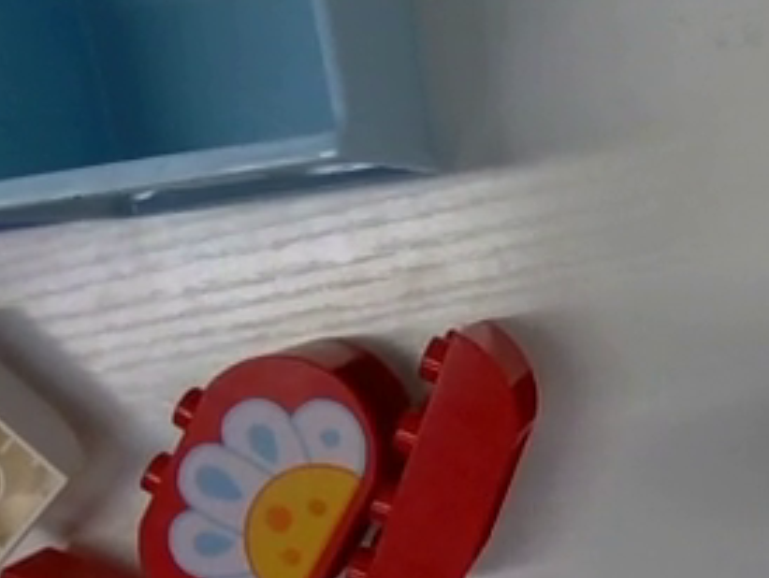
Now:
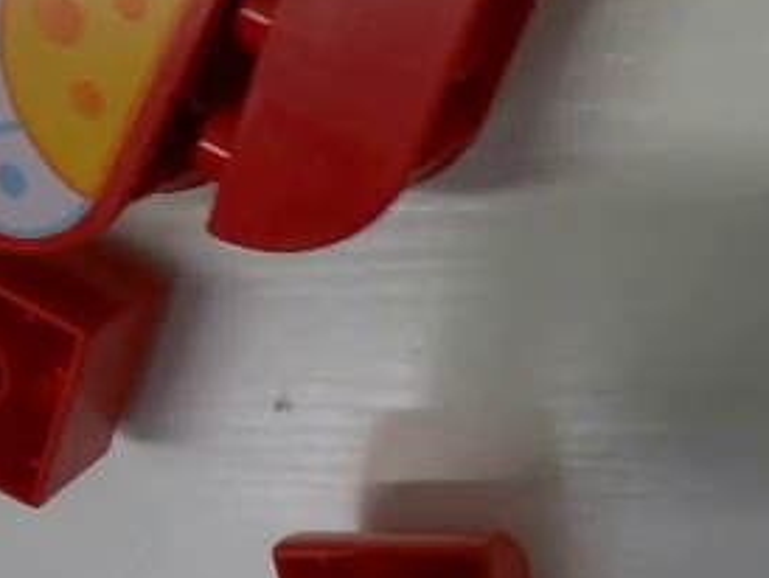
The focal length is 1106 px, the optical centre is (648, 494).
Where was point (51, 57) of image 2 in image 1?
[273, 537]
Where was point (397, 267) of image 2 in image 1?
out of view
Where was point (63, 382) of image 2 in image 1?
out of view
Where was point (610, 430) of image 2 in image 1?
out of view
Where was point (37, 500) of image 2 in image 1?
out of view
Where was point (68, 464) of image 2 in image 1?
out of view
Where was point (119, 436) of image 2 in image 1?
out of view
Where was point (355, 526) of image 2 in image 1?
out of view
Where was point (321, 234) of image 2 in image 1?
out of view
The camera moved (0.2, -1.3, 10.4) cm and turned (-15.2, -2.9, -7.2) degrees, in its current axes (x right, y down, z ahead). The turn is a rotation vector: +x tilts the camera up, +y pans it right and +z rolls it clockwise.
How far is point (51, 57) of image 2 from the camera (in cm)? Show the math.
Match in image 1: (273, 537)
Lens distortion: too large to triangulate
Estimated depth ≈ 11.6 cm
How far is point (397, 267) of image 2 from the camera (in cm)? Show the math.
Match in image 1: out of view, so can't triangulate
Estimated depth ≈ 15.5 cm
